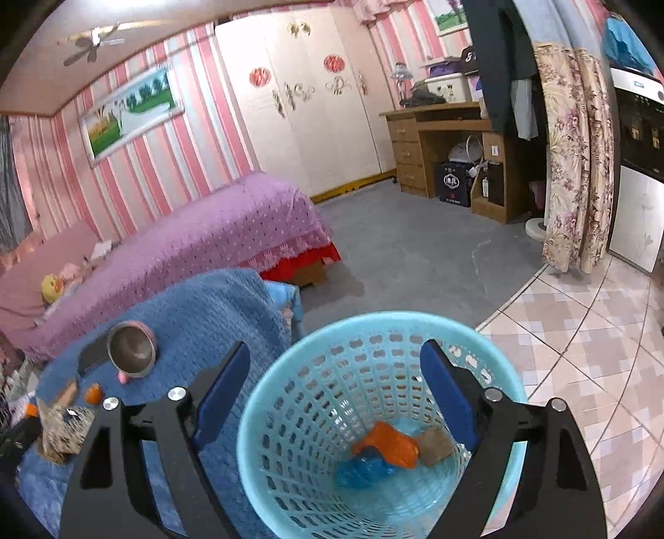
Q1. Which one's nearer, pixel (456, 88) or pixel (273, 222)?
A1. pixel (273, 222)

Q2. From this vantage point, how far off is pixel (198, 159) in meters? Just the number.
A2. 2.32

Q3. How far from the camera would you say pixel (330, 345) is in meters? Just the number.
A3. 0.28

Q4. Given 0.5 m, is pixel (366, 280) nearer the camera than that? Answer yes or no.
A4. no

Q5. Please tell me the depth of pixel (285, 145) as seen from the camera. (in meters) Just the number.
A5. 2.10

